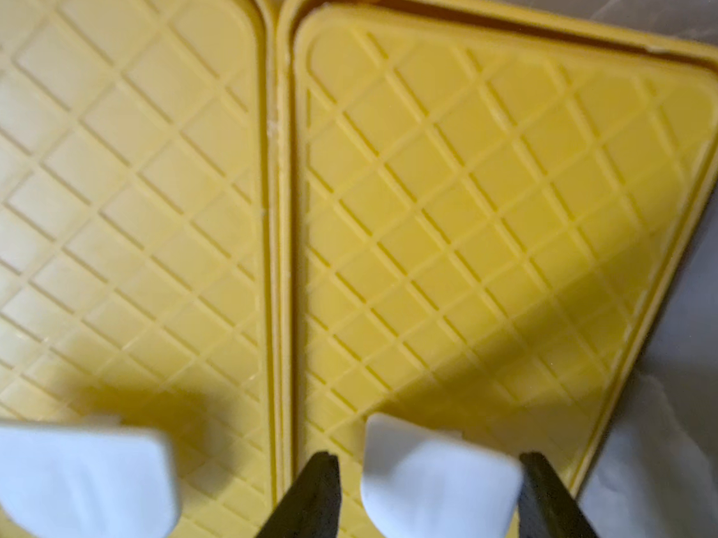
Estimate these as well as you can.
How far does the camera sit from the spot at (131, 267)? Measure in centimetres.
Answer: Around 8.7 centimetres.
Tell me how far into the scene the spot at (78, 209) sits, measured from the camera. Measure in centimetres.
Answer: Close to 8.3 centimetres.
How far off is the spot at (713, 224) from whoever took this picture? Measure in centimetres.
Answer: That's 6.9 centimetres.
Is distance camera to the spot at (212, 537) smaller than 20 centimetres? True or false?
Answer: true
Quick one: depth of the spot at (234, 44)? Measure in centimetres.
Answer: It's about 6.7 centimetres away.
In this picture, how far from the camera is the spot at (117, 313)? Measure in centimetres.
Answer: It's about 9.2 centimetres away.
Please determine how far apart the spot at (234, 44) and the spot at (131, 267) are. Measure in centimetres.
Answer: approx 4.4 centimetres
